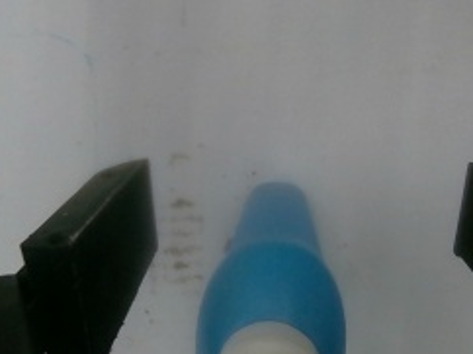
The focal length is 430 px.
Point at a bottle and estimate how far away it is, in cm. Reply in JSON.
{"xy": [270, 319], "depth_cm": 12.5}
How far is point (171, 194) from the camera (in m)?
0.30
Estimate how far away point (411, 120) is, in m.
0.29
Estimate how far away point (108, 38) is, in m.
0.29
